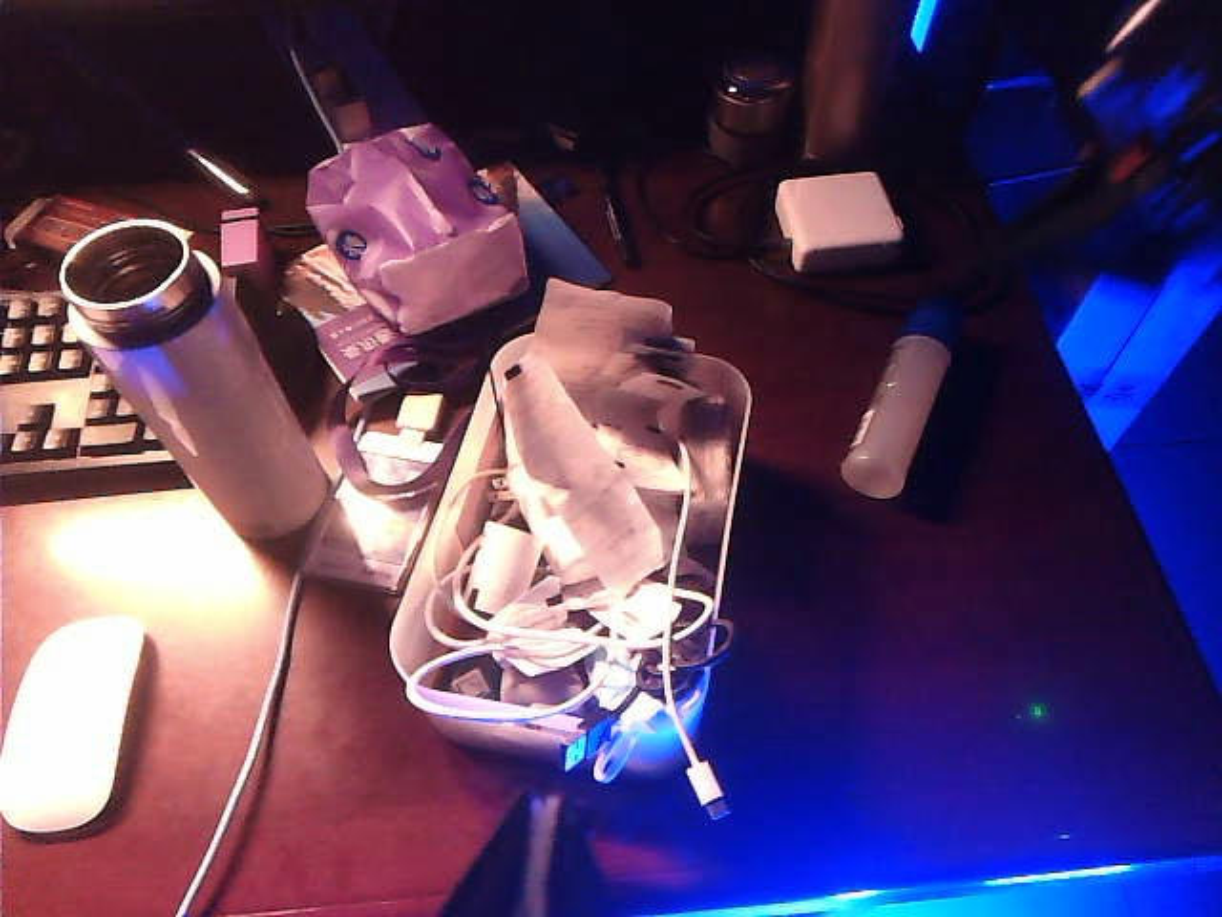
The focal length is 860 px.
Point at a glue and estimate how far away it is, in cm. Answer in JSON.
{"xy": [894, 411], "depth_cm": 54.1}
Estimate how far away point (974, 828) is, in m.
0.44
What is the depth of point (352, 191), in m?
0.58
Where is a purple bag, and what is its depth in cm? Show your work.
Location: (413, 220)
Opposite edges: (359, 141), (477, 311)
Apparent size = √((477 - 359)² + (311 - 141)²) = 207 px
Real size ≈ 14.1 cm
Depth = focal length × real size / apparent size = 860 × 14.1 / 207 = 58.6 cm
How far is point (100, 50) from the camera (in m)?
0.66
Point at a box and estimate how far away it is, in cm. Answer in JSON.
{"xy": [737, 411], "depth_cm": 48.8}
